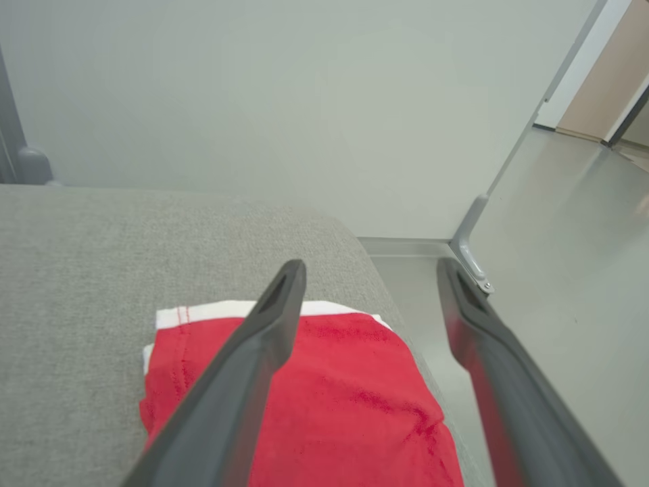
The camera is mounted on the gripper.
I want to know how far point (232, 67) is from the camera.
a) 55.2 centimeters
b) 30.4 centimeters
Answer: a) 55.2 centimeters
Can you tell how much farther the camera is from point (626, 210) than from point (334, 463)?
a) 87.8 centimeters
b) 169.7 centimeters
c) 327.9 centimeters
Answer: b) 169.7 centimeters
Taking point (333, 242) as the closer one, how much farther is point (557, 341)?
a) 36.2 centimeters
b) 78.4 centimeters
c) 53.3 centimeters
d) 24.6 centimeters
Answer: c) 53.3 centimeters
Who's farther from the camera here, point (604, 63) or point (266, 210)?
a) point (266, 210)
b) point (604, 63)
Answer: b) point (604, 63)
How far do you reckon point (333, 242) is from point (604, 63)?
a) 228.6 centimeters
b) 394.8 centimeters
c) 132.4 centimeters
Answer: b) 394.8 centimeters
Find the real distance, not the image one, between point (557, 341) and point (334, 463).
a) 102.1 centimeters
b) 444.2 centimeters
c) 212.9 centimeters
Answer: a) 102.1 centimeters
